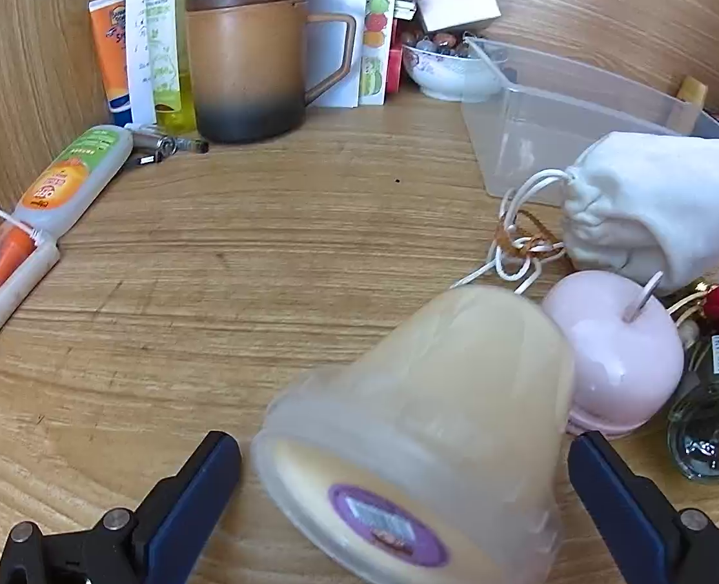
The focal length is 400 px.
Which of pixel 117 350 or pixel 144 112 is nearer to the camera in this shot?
pixel 117 350

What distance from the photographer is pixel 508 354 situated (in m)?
0.086

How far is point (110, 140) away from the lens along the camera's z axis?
0.232m

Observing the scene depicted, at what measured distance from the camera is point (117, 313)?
0.520ft

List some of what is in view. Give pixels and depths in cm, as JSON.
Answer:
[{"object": "pink round case", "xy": [618, 351], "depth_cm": 10.2}, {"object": "bowl", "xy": [450, 73], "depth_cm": 31.1}, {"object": "brown mug", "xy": [250, 67], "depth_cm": 22.5}, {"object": "white drawstring pouch", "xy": [663, 209], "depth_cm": 11.1}, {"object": "frosted cream jar", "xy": [425, 441], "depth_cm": 6.4}]

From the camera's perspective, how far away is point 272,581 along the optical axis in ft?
0.292

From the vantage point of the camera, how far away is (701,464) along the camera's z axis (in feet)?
0.280

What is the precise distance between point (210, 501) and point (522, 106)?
21.6 centimetres

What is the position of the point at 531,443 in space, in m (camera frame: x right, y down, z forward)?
(0.035, 0.031, 0.072)

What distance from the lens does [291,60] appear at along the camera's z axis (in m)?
0.239

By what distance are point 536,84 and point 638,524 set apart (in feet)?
1.162

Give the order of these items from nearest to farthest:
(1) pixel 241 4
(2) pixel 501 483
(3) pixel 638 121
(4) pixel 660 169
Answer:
1. (2) pixel 501 483
2. (4) pixel 660 169
3. (3) pixel 638 121
4. (1) pixel 241 4

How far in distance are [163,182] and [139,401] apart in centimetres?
16.4

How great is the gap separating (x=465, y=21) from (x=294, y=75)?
17.5 centimetres

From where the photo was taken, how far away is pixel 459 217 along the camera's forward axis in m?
0.212

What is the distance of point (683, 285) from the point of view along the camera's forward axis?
0.128 meters

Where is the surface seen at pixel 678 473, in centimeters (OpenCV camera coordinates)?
(12.4, 7.0, 10.5)

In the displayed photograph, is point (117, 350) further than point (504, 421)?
Yes
